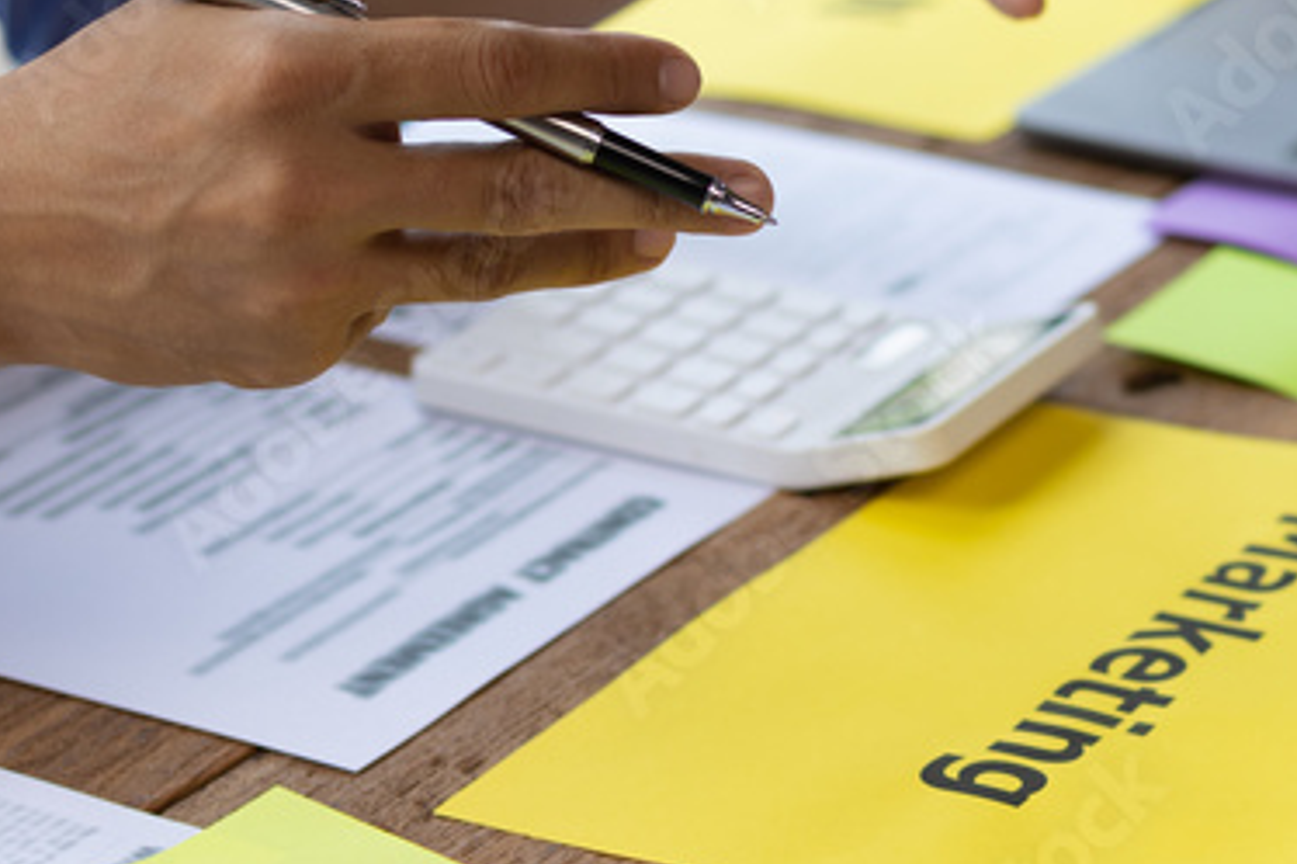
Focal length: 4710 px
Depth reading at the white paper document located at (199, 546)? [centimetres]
Approx. 107 centimeters

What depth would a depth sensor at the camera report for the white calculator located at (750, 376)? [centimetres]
Approx. 112 centimeters

